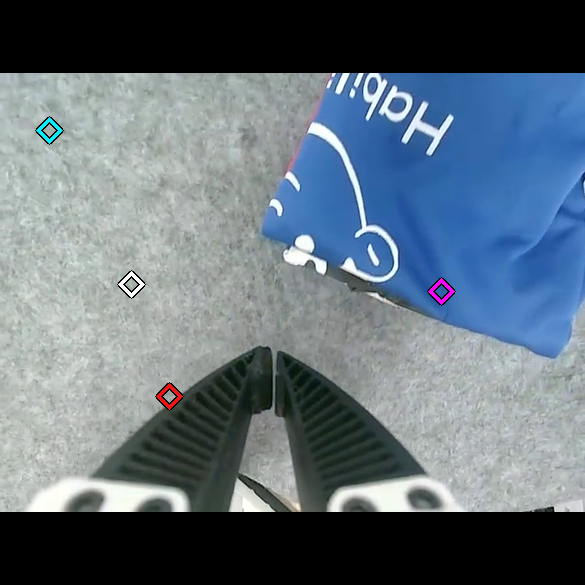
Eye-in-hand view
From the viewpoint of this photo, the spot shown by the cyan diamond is 0.23 metres away.
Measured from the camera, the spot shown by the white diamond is 0.25 metres away.
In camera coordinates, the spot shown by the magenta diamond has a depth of 0.20 metres.
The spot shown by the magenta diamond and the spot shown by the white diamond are 0.17 metres apart.
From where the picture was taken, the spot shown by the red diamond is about 0.26 metres away.
